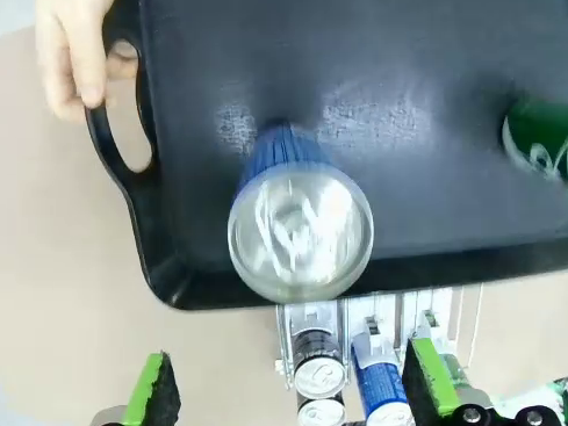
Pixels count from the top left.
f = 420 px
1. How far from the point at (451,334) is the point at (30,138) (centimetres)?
59.9 centimetres
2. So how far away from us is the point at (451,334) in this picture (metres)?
0.529 metres
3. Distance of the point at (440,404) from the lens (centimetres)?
10.6 centimetres
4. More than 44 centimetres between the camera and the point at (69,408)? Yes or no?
yes
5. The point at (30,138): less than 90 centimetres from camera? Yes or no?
yes
